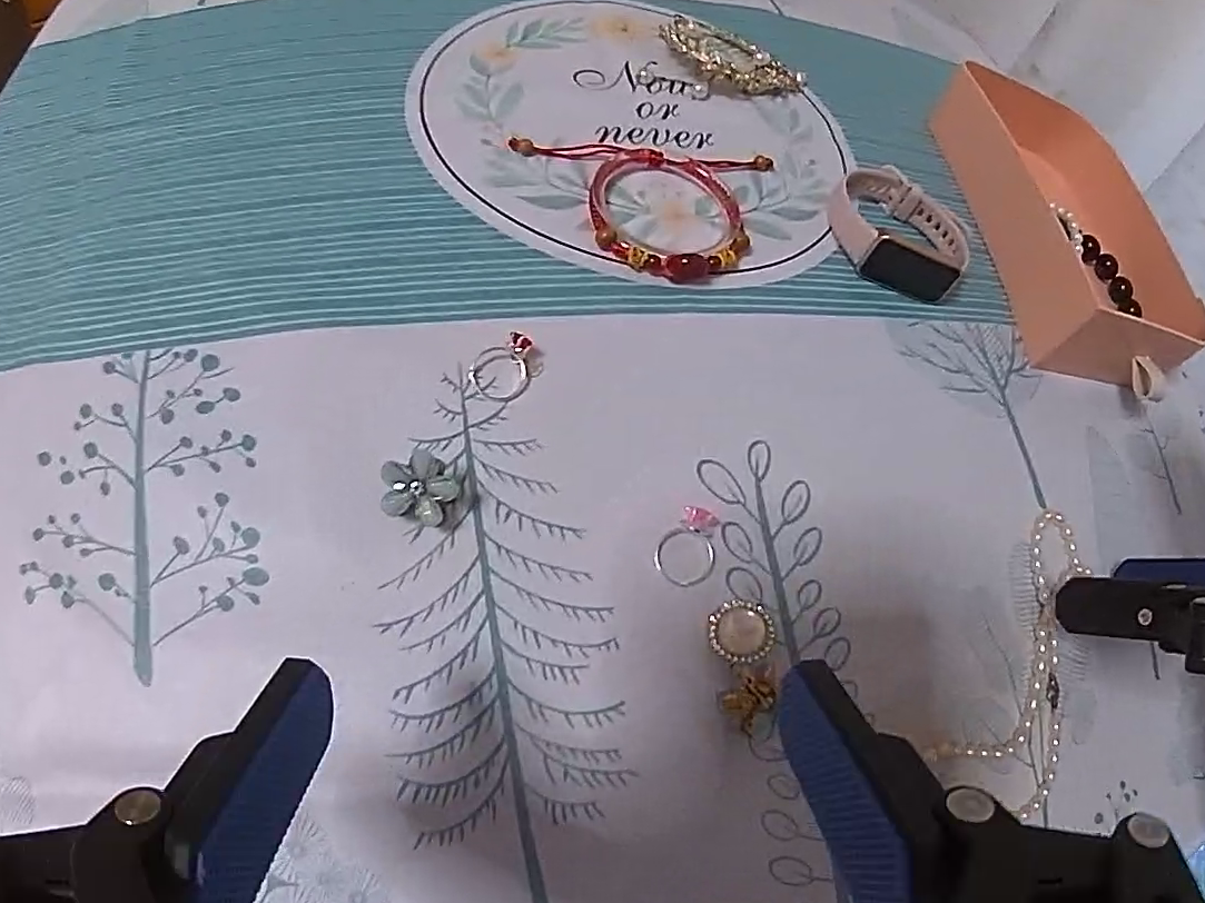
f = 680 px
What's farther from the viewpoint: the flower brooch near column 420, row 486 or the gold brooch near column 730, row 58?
The gold brooch is the farther one.
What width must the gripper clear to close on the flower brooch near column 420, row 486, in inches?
Something like 0.9in.
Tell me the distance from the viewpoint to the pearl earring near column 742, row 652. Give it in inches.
The camera is 7.2in from the pearl earring near column 742, row 652.
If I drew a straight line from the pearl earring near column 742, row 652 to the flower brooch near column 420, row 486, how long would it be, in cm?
approx 10.3cm
